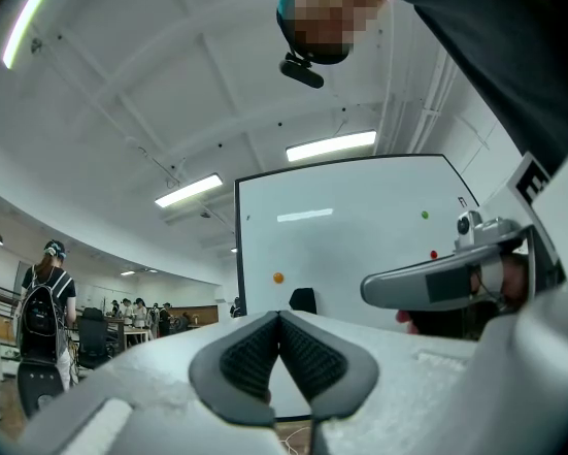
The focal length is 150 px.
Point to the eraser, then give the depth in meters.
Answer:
(302, 301), 0.402 meters

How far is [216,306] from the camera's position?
14.728 feet

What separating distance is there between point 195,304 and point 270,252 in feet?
17.77

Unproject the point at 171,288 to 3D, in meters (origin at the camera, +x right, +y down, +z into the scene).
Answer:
(-3.659, 2.011, 4.159)

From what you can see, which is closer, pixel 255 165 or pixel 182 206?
pixel 255 165

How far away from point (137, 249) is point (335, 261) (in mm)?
4428

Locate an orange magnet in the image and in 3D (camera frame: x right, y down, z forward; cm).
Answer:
[278,277], at (-1.5, 15.2, 46.2)

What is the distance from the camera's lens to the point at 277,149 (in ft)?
8.55

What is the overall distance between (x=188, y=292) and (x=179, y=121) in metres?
4.94

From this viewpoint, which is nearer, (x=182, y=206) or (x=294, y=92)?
(x=294, y=92)

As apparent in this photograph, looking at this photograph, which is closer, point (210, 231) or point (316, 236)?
point (316, 236)

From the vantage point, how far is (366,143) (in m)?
1.78

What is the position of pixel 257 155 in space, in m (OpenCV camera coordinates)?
(-0.473, -1.319, 2.652)

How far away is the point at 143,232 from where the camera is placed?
302.3cm

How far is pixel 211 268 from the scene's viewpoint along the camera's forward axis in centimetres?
505.5

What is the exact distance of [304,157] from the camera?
1.88 m

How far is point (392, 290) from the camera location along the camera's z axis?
95 mm

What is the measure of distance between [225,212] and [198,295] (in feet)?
10.47

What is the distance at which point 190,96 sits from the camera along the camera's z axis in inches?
61.93
